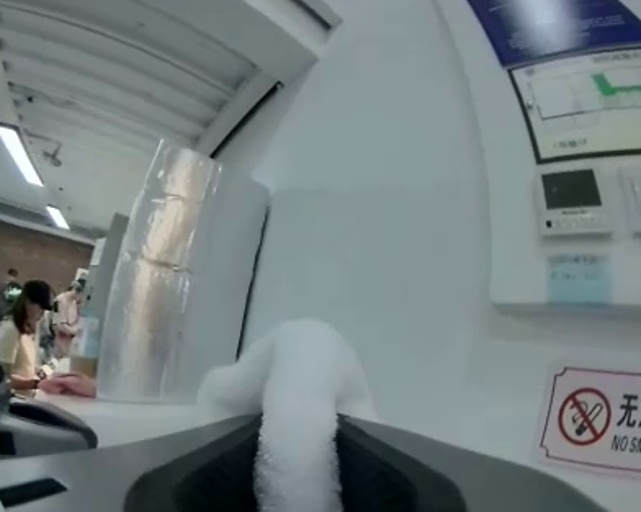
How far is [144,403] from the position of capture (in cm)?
44.5

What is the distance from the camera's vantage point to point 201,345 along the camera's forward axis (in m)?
0.58

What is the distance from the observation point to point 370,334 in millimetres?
412

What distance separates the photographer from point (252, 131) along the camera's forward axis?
1.28m

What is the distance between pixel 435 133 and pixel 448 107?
70 millimetres

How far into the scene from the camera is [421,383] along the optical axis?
0.32 metres

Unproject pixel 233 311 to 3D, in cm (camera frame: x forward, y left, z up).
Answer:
(66.2, 25.0, -15.6)

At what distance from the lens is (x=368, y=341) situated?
0.41 m

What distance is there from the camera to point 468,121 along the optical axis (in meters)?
0.41

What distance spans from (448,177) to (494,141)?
0.323 ft

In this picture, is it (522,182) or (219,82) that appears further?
(219,82)

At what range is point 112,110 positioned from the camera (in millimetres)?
1494

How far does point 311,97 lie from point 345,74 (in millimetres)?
171

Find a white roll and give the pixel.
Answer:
(290, 504)

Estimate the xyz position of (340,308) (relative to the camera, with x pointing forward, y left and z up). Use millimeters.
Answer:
(475, -41, -102)

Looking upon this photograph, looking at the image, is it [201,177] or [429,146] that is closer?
[429,146]

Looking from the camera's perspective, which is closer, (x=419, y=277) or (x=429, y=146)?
(x=419, y=277)

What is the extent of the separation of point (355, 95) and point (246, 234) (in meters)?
0.53
